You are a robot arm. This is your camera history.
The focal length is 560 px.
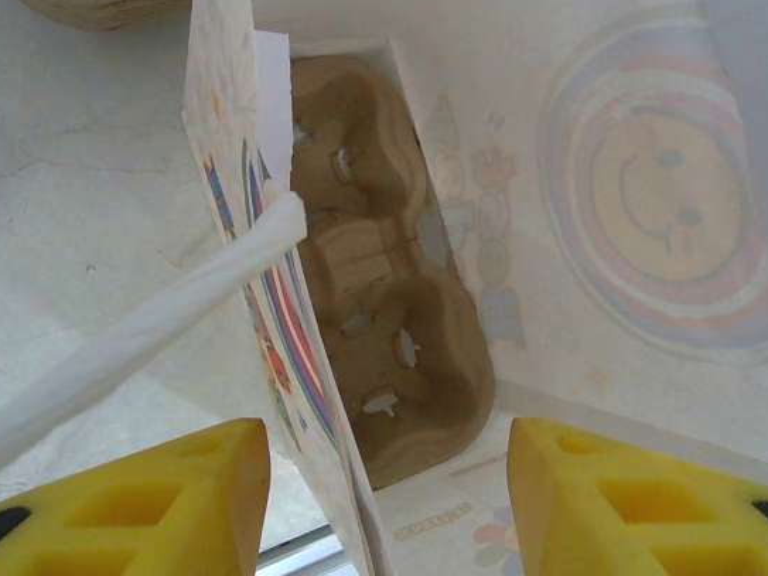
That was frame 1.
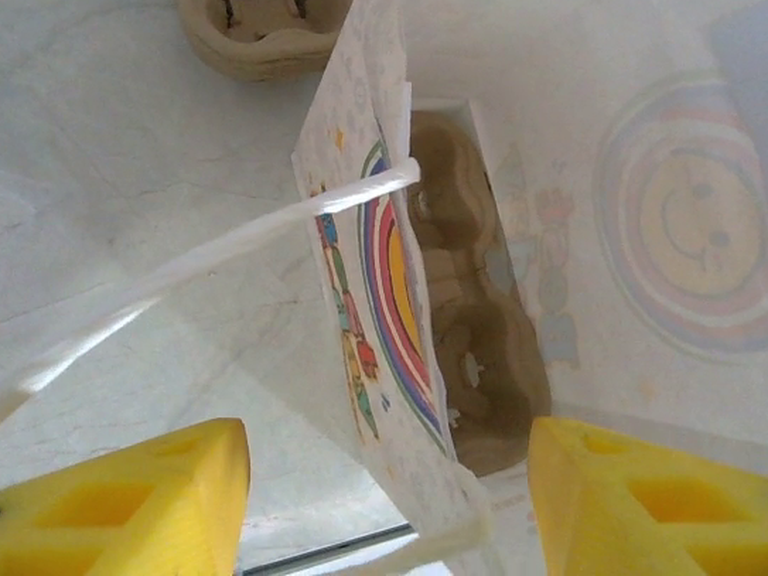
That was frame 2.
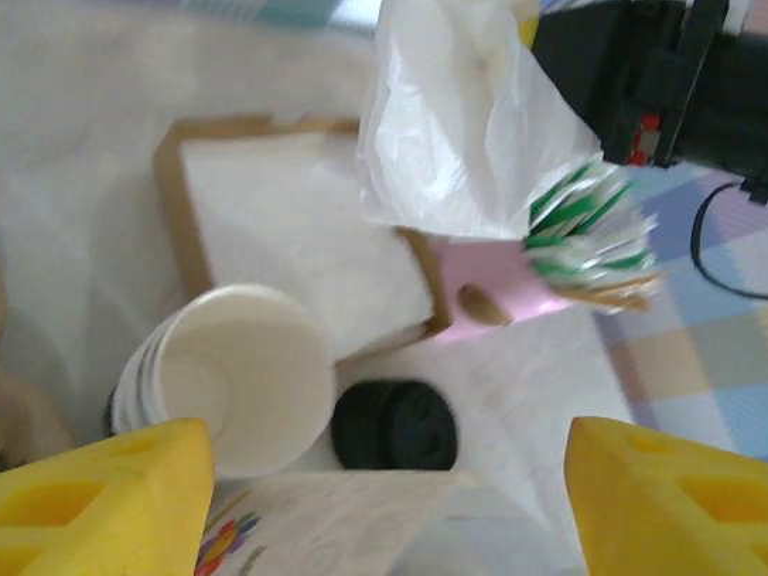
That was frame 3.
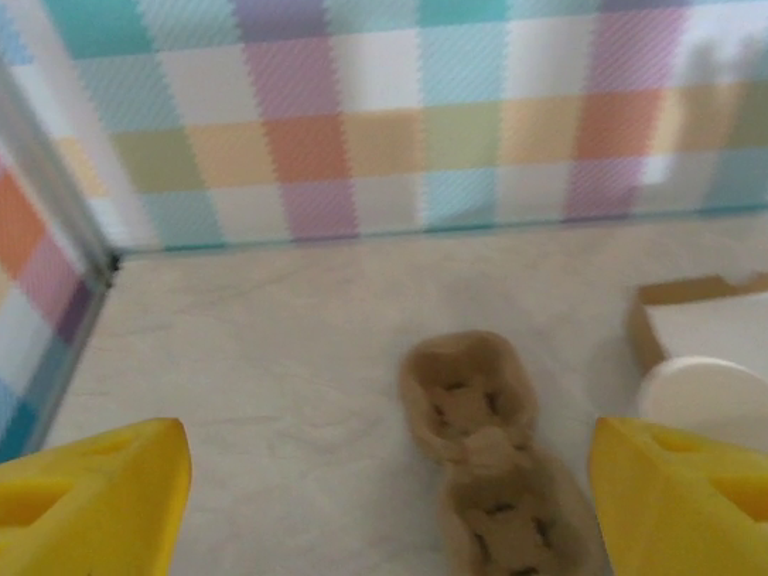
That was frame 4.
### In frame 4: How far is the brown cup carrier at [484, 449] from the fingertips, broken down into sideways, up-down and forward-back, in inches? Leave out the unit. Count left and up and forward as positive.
(-3.0, -10.2, +9.5)

